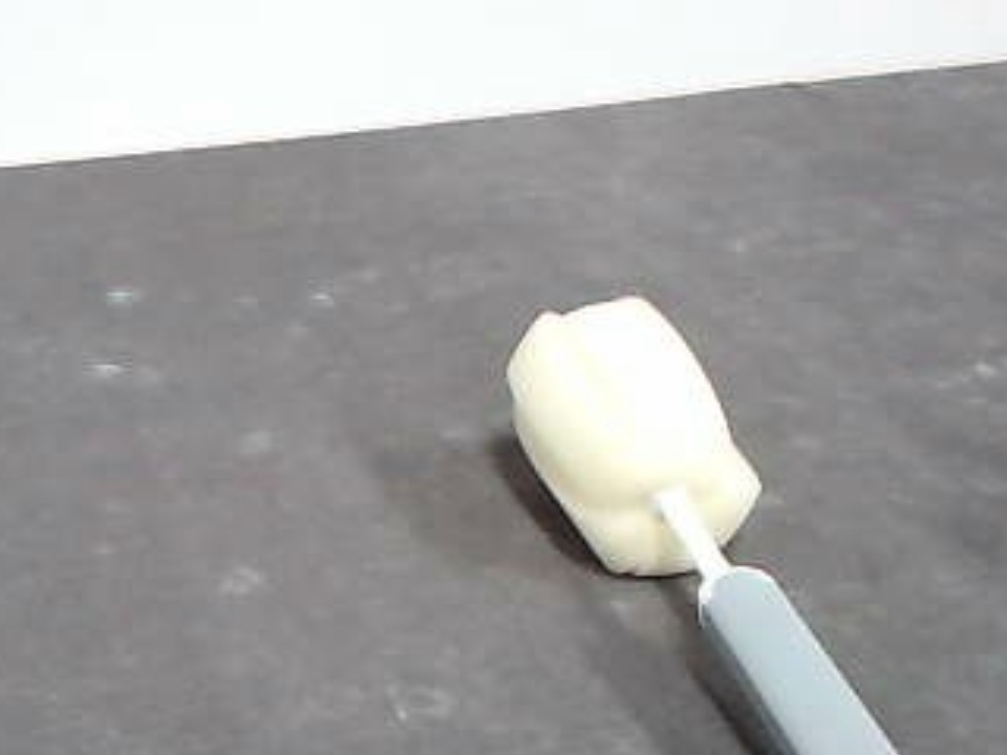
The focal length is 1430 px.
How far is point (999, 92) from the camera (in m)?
0.773
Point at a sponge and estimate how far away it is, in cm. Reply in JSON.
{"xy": [621, 426], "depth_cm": 37.8}
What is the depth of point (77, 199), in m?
0.680
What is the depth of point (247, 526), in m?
0.421
